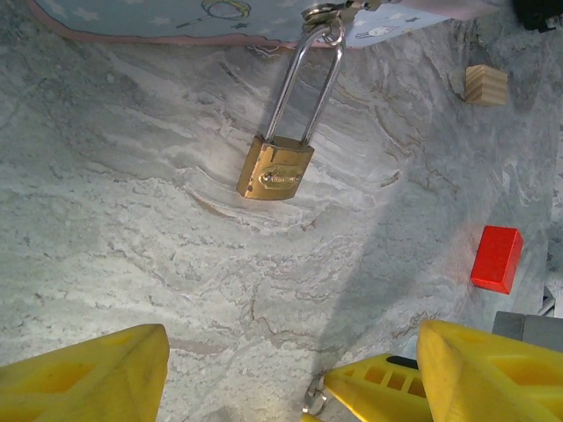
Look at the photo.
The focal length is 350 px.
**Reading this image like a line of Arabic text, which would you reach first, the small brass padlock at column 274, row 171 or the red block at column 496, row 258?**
the red block

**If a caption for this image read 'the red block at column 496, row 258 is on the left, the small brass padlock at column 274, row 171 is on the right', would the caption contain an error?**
yes

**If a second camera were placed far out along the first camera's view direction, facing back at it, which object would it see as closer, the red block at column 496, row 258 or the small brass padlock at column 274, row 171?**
the red block

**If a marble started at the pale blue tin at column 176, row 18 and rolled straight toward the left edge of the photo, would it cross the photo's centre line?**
no

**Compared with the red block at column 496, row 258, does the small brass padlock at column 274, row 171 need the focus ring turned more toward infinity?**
no

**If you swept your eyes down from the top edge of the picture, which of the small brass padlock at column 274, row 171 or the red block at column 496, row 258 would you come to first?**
the small brass padlock

